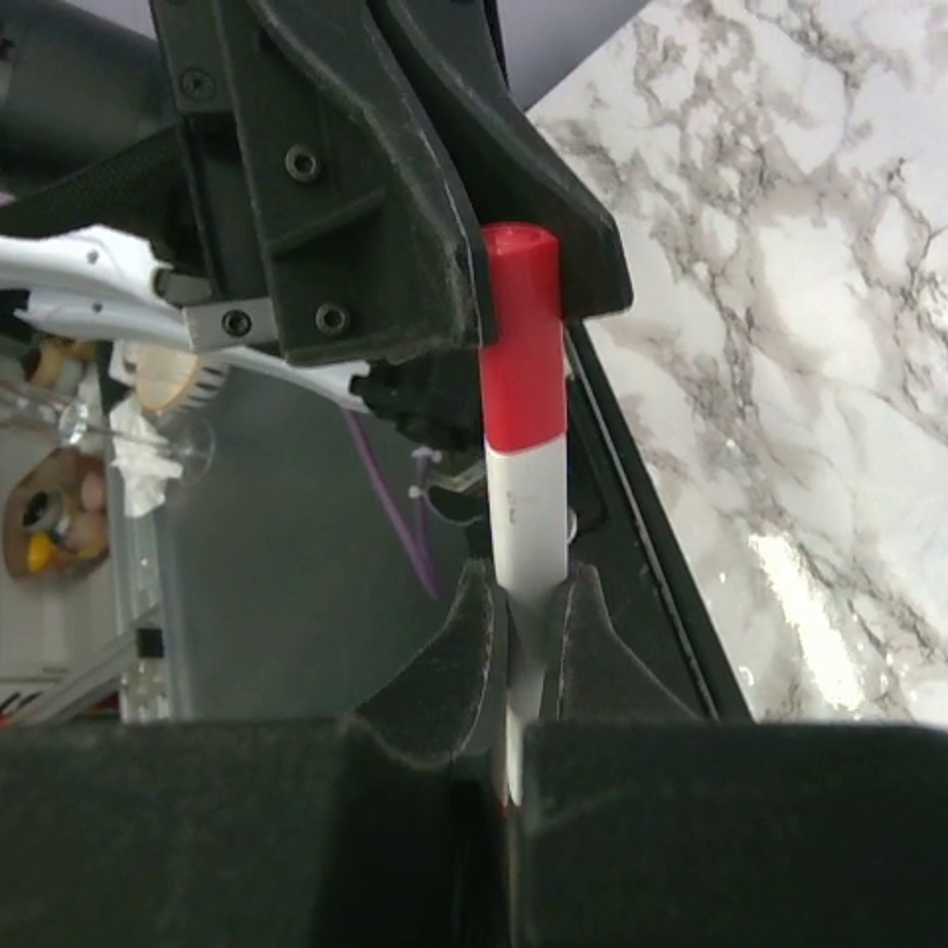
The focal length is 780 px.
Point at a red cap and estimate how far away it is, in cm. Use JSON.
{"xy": [522, 366], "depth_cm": 10.5}
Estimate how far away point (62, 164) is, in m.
0.202
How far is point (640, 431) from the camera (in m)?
0.507
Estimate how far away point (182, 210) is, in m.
0.209
